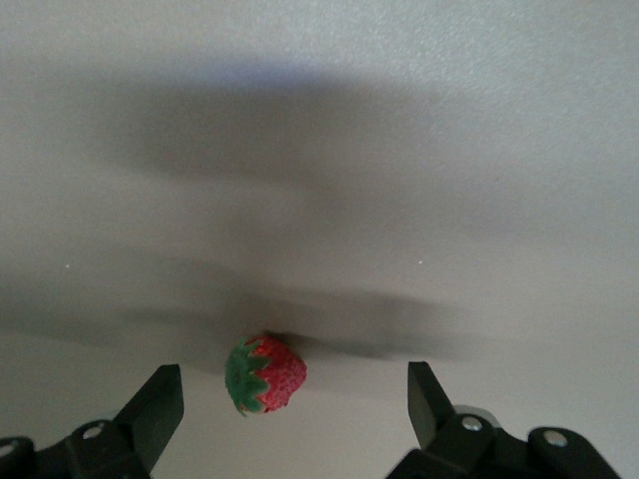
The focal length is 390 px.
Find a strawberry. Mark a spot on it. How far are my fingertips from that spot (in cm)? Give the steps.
Where the fingertips would meet: pixel (296, 381), depth ≈ 16.4 cm
Strawberry: pixel (265, 373), depth ≈ 15.4 cm
Forward = object depth - fingertip depth = 15.4 - 16.4 = -1.0 cm
Right of the fingertips ≈ -1.2 cm
Down from the fingertips ≈ -0.7 cm
Total distance = sqrt(forward^2 + right^2 + down^2) = sqrt((-1.0)^2 + (-1.2)^2 + (-0.7)^2) = 1.7 cm
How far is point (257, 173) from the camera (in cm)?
14.3
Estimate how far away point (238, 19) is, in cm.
12.5
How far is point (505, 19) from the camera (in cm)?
12.3
